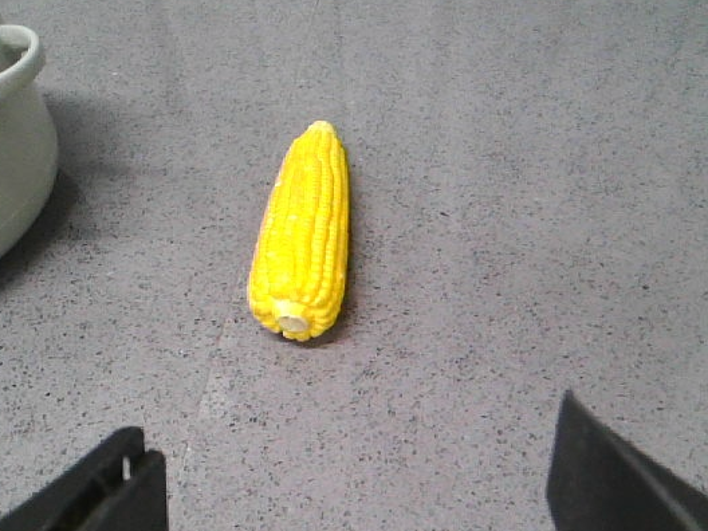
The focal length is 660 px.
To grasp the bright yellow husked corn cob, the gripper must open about 5 centimetres.
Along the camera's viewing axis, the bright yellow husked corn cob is 34 centimetres out.
